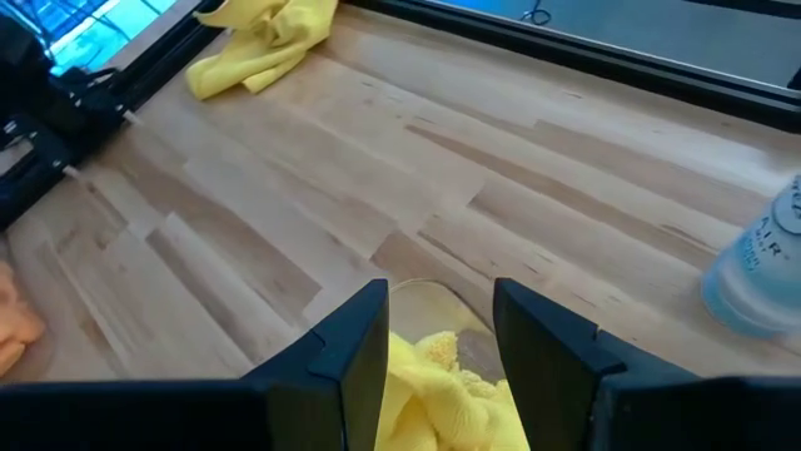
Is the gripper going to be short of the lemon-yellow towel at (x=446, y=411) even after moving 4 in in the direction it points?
no
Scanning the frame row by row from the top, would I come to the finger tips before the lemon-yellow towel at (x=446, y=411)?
yes
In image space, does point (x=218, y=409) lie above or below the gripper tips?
below
